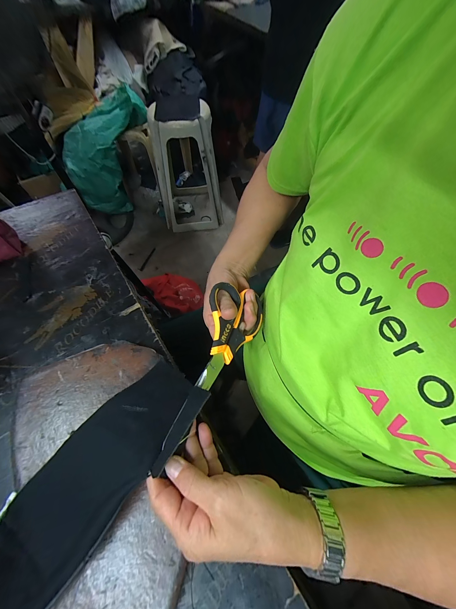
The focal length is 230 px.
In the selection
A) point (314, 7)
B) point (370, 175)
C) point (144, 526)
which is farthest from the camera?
point (314, 7)

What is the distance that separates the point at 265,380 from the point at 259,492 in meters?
0.146

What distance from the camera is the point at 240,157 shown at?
1.489 meters

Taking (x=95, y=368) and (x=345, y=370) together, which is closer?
(x=345, y=370)

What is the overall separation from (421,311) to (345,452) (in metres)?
0.201

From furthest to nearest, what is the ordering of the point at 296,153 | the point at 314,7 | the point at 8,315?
the point at 314,7 → the point at 8,315 → the point at 296,153

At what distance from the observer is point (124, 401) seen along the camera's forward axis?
0.223 m

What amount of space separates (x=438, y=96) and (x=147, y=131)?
4.768 feet

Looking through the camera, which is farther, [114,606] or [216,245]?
[216,245]

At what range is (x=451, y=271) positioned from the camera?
0.492ft

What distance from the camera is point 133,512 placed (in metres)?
0.217

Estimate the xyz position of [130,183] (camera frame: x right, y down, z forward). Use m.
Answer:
(-0.634, -0.782, 1.500)

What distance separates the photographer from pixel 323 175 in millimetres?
210

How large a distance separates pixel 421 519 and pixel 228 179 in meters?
1.728

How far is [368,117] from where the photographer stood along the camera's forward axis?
0.544 ft

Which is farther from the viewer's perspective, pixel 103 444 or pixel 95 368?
pixel 95 368

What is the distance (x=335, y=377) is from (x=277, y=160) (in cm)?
26.6

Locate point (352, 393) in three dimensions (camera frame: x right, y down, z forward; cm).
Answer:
(11.0, 7.9, 20.5)

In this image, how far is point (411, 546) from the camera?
18.3 centimetres

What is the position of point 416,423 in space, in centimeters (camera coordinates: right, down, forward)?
(13.6, 8.6, 16.7)

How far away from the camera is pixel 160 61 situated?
1193 mm

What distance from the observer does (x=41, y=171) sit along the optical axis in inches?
54.04

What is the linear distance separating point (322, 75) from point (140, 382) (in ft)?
1.033
